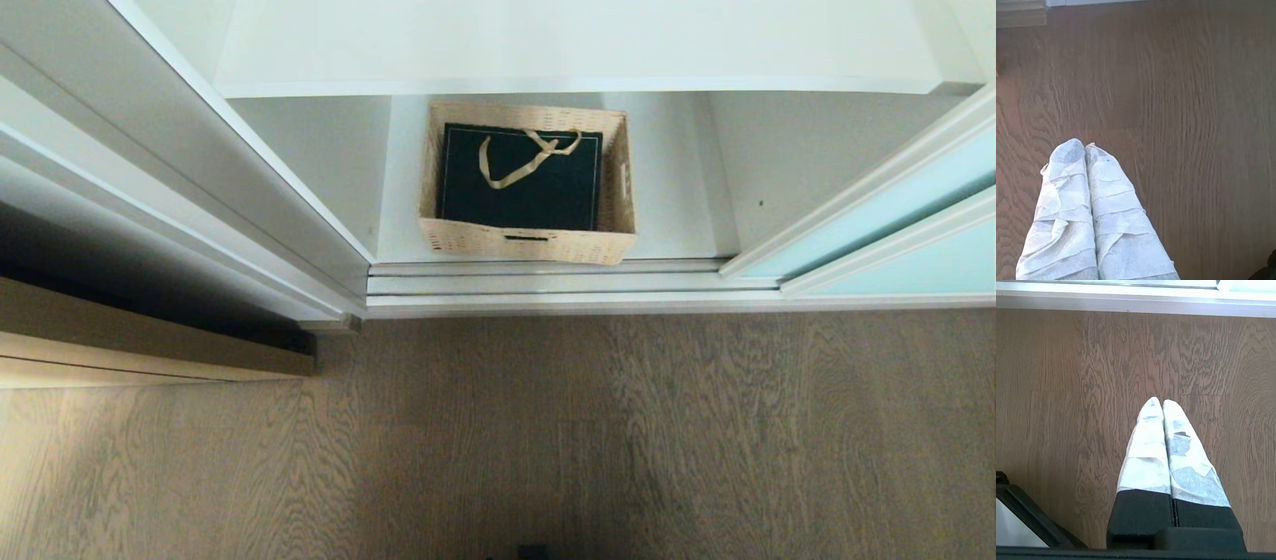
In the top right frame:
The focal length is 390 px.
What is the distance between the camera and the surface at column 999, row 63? 665 mm
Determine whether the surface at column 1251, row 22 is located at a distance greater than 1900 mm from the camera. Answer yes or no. no
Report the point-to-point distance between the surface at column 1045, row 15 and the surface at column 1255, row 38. 367 mm
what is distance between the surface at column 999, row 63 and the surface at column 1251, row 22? 447 mm
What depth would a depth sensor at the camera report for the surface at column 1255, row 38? 759 mm
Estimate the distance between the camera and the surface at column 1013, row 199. 636 mm
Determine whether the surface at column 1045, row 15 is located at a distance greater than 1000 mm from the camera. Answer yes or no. no
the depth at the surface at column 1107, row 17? 715 mm
